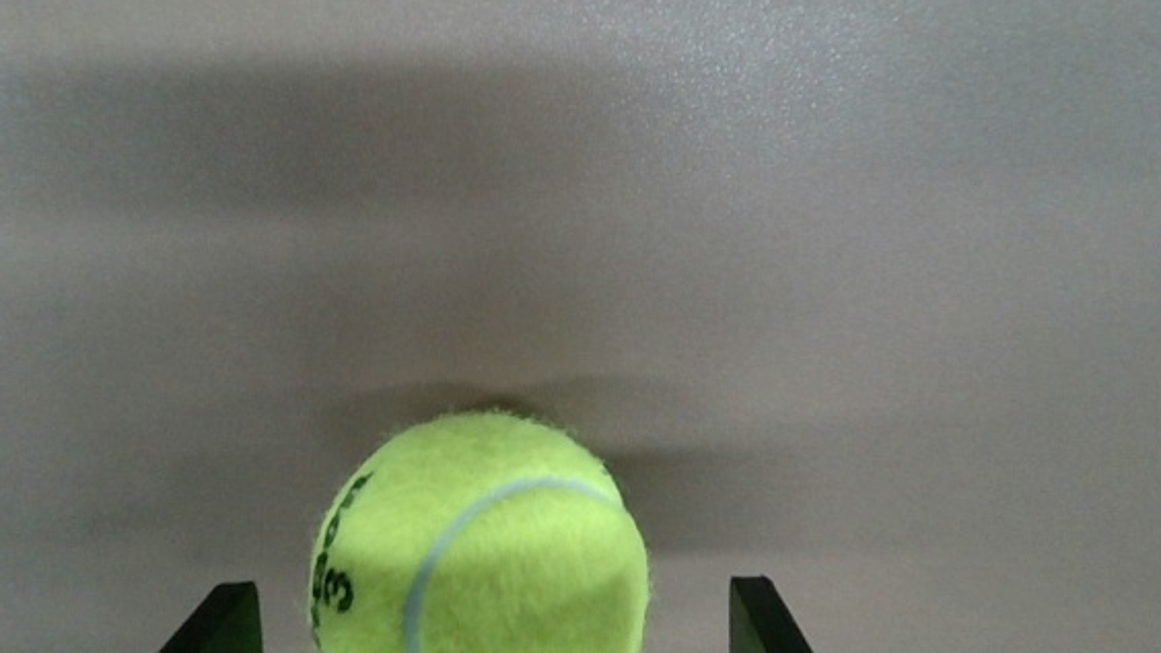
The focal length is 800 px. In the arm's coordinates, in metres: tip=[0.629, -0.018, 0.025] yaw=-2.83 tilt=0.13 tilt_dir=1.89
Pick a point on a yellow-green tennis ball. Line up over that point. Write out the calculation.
Yellow-green tennis ball: pixel (482, 567)
Where the gripper would land: (495, 594)
Error right in the image ≈ -0.001 m
Error up in the image ≈ 0.020 m
Image right, in the arm's axes = (cos(yaw), sin(yaw)) = (cos(-2.83), sin(-2.83)) = (-0.952, -0.307)
Image up, in the arm's axes = (-sin(yaw), cos(yaw)) = (0.307, -0.952)
Move = error right * image right + error up * image up = -0.001 * (-0.952, -0.307) + 0.020 * (0.307, -0.952) = (0.007, -0.019) m
Target = tip + move = (0.629, -0.018) + (0.007, -0.019) = (0.636, -0.037) m
Distance to move = sqrt(0.007^2 + (-0.019)^2) = 0.02025 m
Lined up to begin with (within 0.02 m)? 0.02025 >= 0.02, so no
